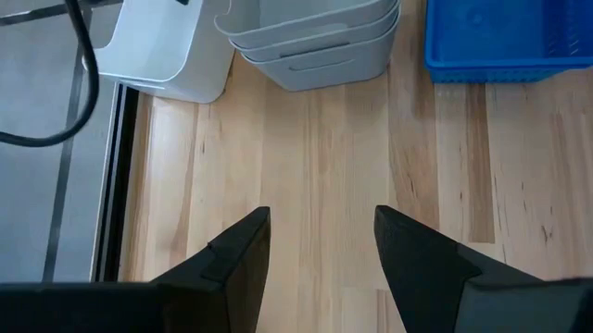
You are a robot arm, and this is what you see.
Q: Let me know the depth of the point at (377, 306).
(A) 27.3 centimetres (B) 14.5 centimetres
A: (A) 27.3 centimetres
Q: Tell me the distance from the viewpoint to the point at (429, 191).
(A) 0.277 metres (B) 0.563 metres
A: (A) 0.277 metres
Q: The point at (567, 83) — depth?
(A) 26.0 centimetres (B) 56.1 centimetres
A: (A) 26.0 centimetres
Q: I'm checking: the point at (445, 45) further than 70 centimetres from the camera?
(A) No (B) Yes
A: (A) No
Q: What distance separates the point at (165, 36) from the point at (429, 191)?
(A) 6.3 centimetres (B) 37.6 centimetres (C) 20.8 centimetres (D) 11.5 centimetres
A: (B) 37.6 centimetres
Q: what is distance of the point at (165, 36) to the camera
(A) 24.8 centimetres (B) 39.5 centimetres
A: (B) 39.5 centimetres
